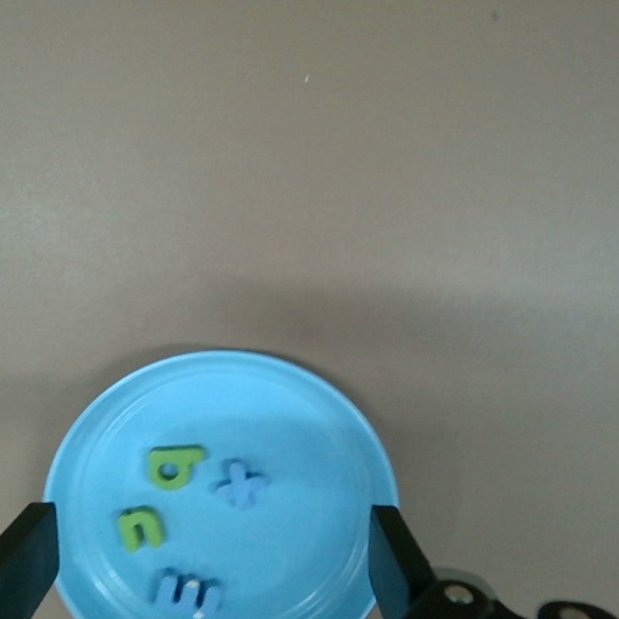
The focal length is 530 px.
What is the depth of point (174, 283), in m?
0.306
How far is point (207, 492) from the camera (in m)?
0.315
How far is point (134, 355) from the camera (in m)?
0.310
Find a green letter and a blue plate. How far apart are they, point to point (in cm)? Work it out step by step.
Green letter: pixel (170, 470), depth ≈ 31.3 cm
Blue plate: pixel (234, 556), depth ≈ 32.0 cm
Difference in the image plane ≈ 6.6 cm
Depth difference = 32.0 − 31.3 = 0.7 cm
Distance = √(difference in the image plane² + depth difference²) = √(6.6² + 0.7²) = 6.6 cm
